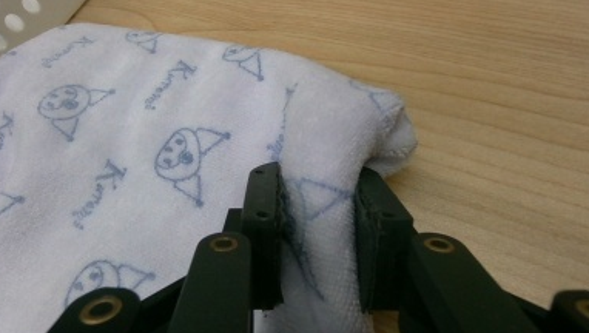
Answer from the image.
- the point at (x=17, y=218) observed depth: 95 millimetres
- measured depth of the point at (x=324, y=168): 78 millimetres
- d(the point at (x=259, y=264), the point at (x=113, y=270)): 44 millimetres
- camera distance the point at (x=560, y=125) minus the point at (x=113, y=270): 27 millimetres
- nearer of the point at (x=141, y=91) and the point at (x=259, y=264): the point at (x=259, y=264)
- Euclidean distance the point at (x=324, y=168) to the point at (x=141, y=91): 79 millimetres
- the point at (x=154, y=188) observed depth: 93 millimetres
